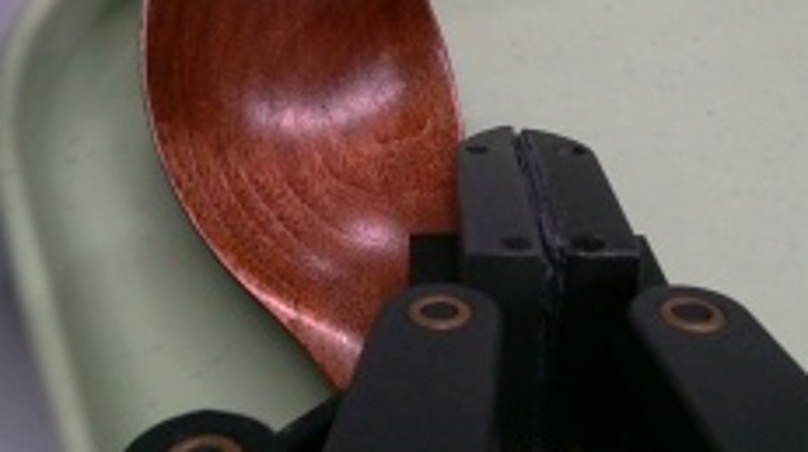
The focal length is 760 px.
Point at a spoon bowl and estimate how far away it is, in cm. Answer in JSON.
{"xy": [295, 92], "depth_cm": 9.6}
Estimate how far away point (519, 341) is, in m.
0.078
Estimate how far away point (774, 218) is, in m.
0.135
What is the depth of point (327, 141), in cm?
9.6
